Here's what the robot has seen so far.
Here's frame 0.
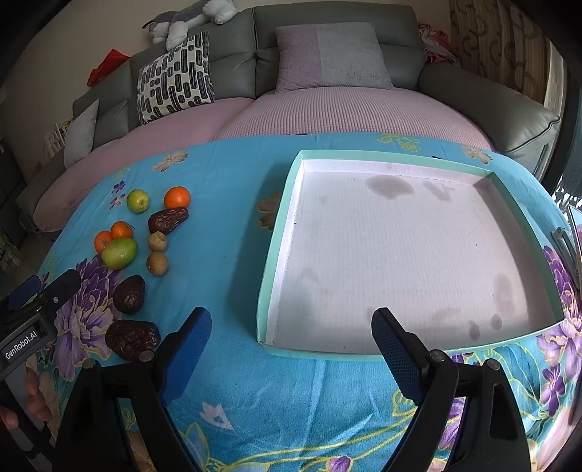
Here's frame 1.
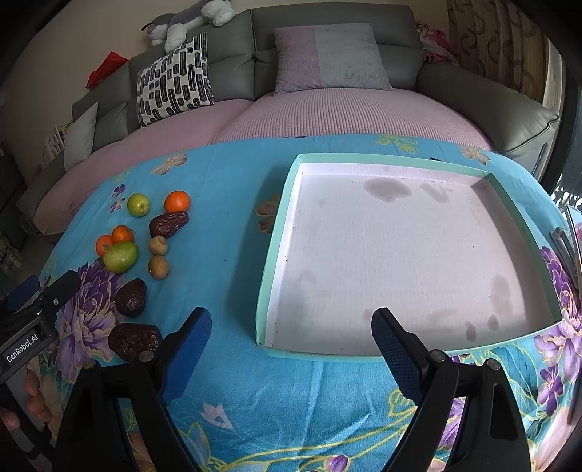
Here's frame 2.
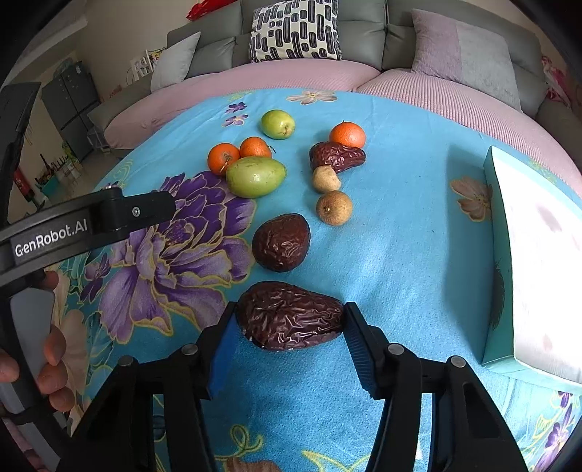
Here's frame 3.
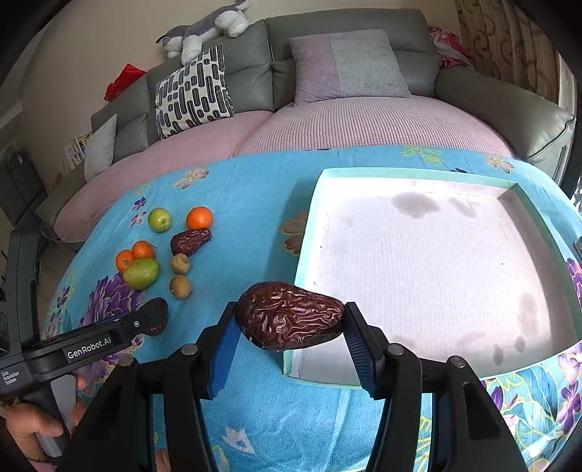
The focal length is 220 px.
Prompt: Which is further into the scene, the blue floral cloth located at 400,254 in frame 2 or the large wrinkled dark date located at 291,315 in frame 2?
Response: The blue floral cloth

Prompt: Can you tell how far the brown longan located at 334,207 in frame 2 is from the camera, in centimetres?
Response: About 14.5cm

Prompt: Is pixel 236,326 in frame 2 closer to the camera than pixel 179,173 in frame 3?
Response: Yes

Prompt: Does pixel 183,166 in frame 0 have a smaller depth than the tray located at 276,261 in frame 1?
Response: No

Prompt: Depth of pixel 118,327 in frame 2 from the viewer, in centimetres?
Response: About 13.1cm

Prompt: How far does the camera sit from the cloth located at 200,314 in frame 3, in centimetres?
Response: About 19.4cm

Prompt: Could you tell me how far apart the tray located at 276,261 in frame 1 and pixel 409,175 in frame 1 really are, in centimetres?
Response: About 21.3cm

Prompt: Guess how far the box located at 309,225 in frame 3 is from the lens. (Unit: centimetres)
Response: About 19.7cm

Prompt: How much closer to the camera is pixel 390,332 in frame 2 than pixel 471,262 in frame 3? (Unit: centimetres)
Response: 5.1cm

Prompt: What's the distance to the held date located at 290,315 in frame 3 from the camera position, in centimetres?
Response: About 9.9cm

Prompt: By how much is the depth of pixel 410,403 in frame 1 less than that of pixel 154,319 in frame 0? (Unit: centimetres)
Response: 6.2cm

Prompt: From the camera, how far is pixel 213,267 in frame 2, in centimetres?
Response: About 15.4cm

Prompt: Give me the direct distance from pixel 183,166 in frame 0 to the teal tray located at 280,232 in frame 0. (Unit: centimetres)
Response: About 28.4cm

